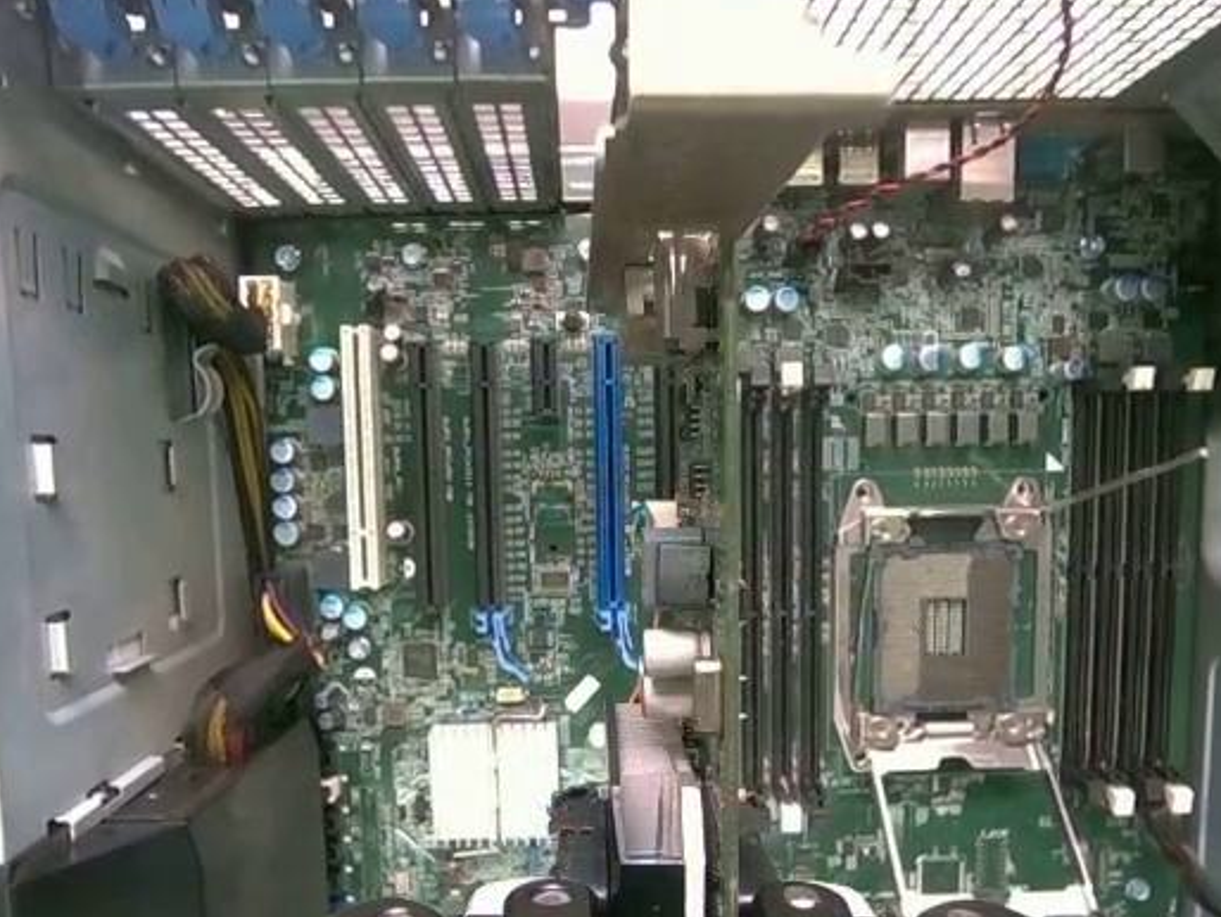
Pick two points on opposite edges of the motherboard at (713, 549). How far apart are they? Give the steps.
Real size ≈ 31.4 cm
Edge pixels: (279, 549), (1188, 549)
Apparent size = 1188 - 279 = 909 px
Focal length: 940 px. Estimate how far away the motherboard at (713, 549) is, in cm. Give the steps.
Depth = focal length × real size / apparent size = 940 × 31.4 / 909 = 32.5 cm
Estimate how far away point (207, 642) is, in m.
0.280
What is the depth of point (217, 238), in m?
0.290
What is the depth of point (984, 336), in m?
0.316
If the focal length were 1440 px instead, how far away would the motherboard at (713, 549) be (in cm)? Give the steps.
Depth = focal length × real size / apparent size = 1440 × 31.4 / 909 = 49.7 cm
